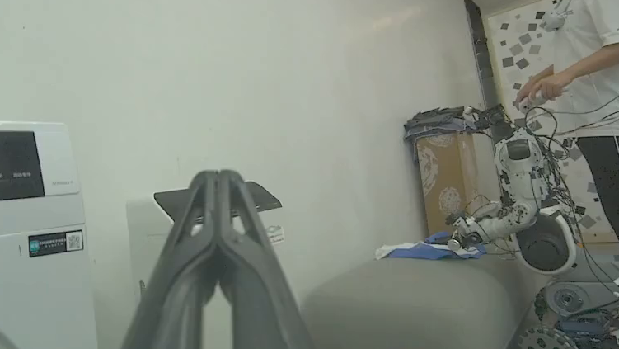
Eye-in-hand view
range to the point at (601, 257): 1.50 m
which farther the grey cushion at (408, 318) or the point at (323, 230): The point at (323, 230)
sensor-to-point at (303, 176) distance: 1.53 m
